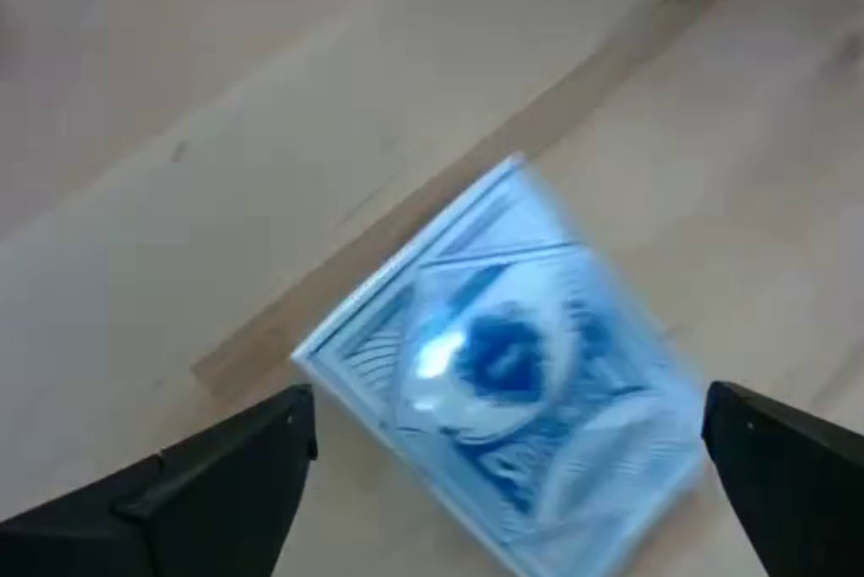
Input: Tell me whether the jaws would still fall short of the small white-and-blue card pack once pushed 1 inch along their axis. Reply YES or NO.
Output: NO.
